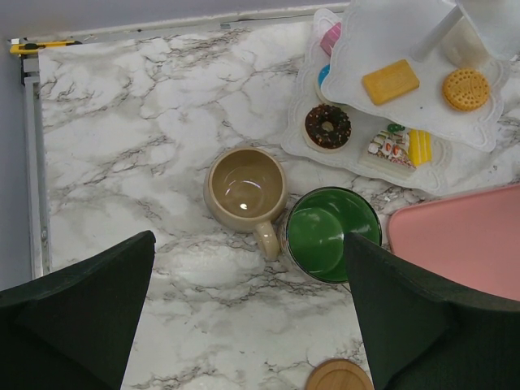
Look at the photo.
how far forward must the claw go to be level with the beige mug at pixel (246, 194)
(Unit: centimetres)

19.7 cm

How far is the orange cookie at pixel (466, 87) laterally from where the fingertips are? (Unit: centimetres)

Right by 23.0 cm

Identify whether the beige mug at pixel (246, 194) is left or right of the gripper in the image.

Left

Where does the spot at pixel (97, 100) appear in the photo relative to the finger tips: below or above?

Above

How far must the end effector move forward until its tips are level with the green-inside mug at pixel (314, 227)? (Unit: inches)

5.1 in

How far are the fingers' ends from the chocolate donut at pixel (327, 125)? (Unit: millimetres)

337 mm

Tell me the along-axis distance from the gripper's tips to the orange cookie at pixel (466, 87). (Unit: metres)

0.232 m

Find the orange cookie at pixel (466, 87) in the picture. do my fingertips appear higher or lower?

Lower

